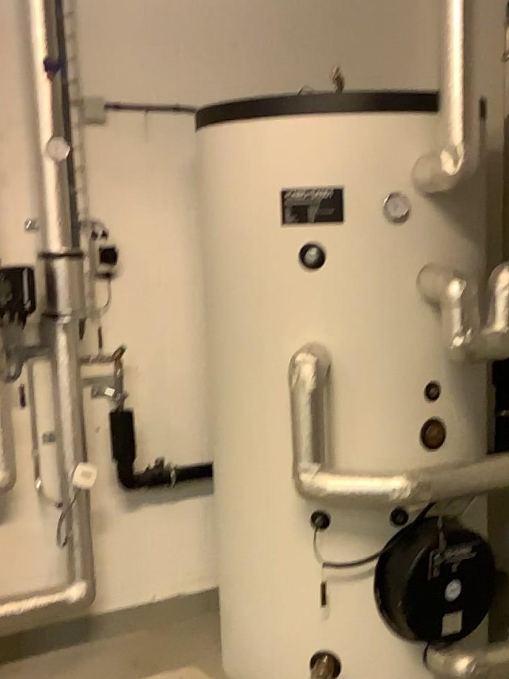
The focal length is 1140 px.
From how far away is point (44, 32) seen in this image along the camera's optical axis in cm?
414

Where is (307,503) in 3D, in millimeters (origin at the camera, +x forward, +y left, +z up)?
(3610, -168, -523)

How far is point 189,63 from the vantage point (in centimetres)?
442

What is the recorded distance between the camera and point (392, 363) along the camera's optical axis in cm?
357

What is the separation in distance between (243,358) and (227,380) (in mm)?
133

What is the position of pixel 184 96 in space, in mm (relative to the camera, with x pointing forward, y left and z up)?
(4416, 263, 917)

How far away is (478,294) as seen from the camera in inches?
142

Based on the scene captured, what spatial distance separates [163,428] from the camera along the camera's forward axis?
454 cm

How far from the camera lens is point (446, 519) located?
3.80 metres

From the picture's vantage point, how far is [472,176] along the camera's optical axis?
4.53m

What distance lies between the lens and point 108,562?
4433mm

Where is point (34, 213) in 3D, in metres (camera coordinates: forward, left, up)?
(4.16, 0.78, 0.44)

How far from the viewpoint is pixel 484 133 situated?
451 cm
